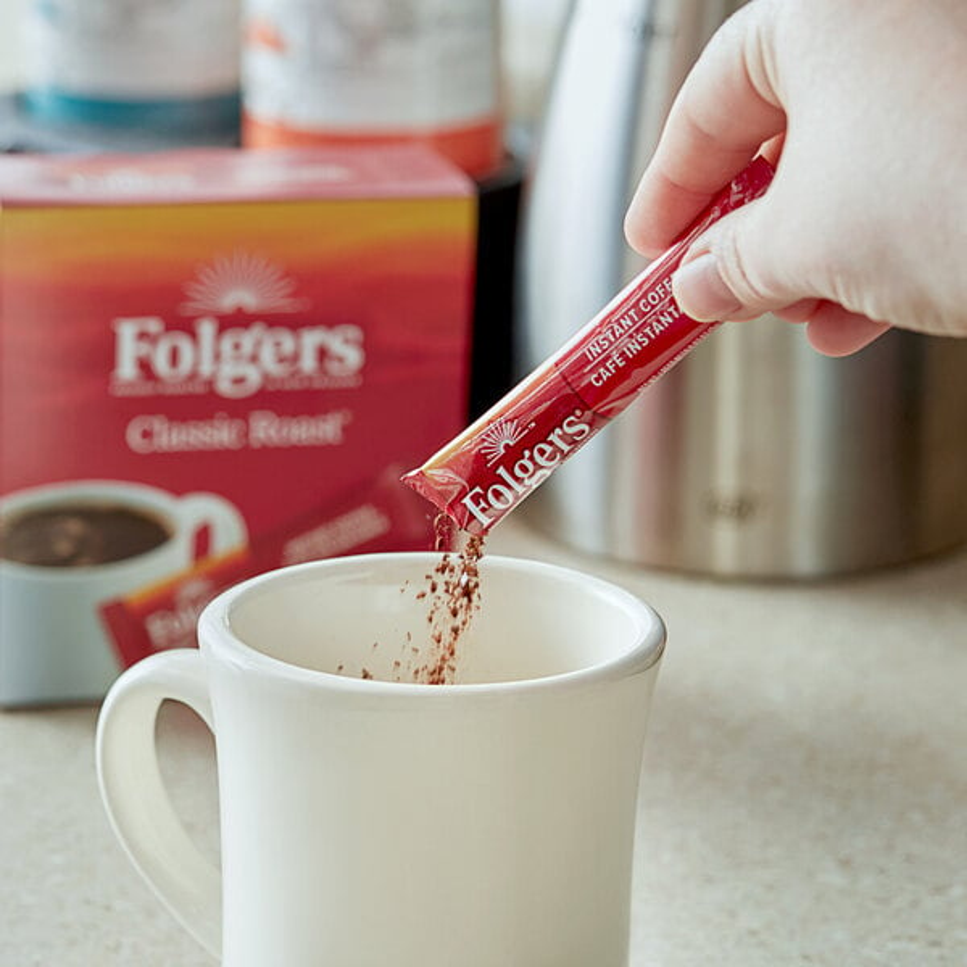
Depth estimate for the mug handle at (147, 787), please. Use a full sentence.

Relative to the camera, the mug handle at (147, 787) sits at a depth of 529 mm.

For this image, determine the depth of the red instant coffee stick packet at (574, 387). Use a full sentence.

The red instant coffee stick packet at (574, 387) has a depth from the camera of 528 mm.

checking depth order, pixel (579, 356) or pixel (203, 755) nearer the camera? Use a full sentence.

From the camera's viewpoint, the closer of pixel (579, 356) and pixel (203, 755) is pixel (579, 356).

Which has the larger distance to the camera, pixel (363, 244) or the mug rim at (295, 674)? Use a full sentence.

Between the mug rim at (295, 674) and pixel (363, 244), the one that lies farther from the camera is pixel (363, 244).

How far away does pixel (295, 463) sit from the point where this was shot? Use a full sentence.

Along the camera's viewing axis, pixel (295, 463) is 705 mm out.

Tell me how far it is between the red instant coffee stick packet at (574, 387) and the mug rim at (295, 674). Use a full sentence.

The estimated distance from the mug rim at (295, 674) to the red instant coffee stick packet at (574, 387) is 91 mm.

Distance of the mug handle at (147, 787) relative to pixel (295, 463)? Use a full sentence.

A straight line from pixel (295, 463) to the mug handle at (147, 787) would be 188 mm long.

